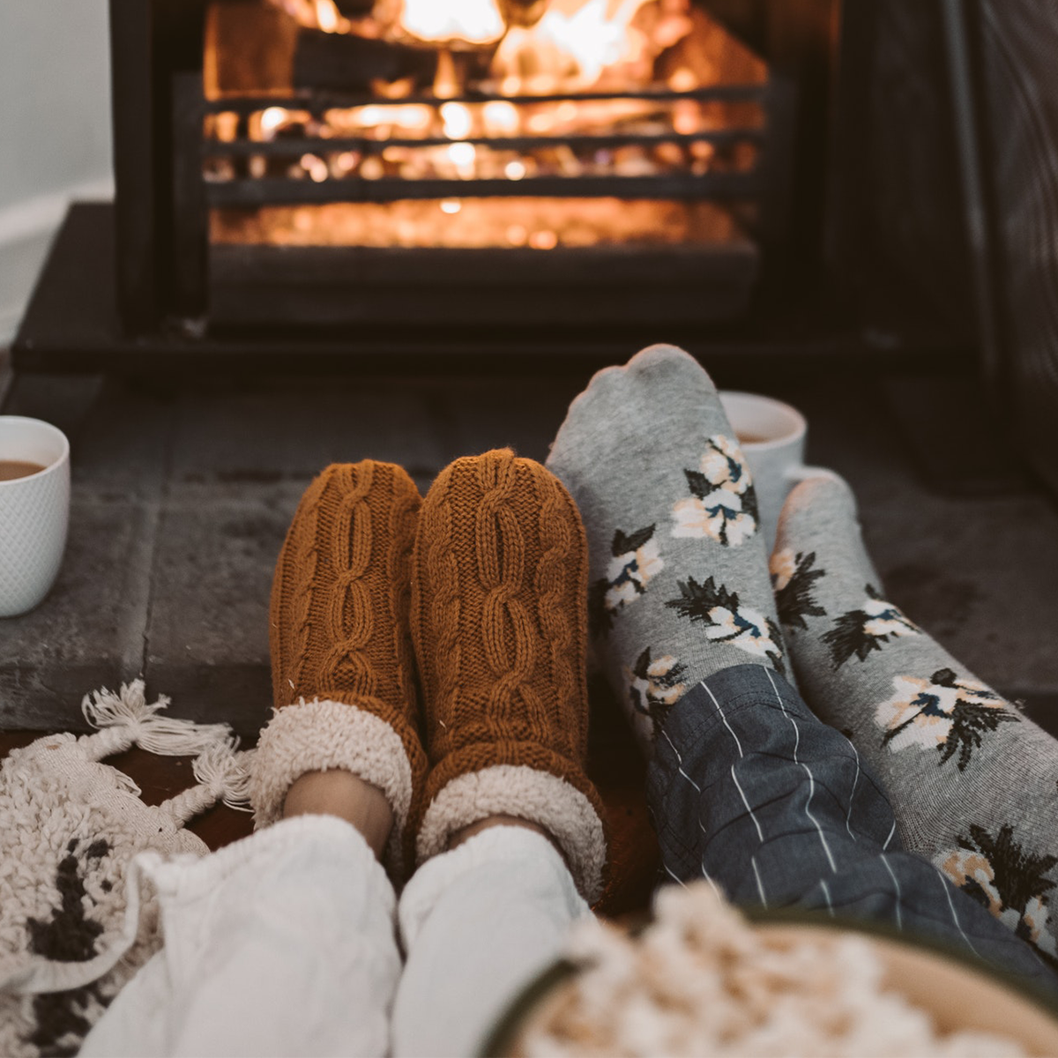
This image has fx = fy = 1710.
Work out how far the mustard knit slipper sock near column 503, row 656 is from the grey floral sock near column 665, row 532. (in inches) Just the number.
5.6
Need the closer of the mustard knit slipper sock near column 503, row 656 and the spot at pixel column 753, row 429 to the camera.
mustard knit slipper sock near column 503, row 656
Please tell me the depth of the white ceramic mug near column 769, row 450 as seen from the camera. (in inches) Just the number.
43.3
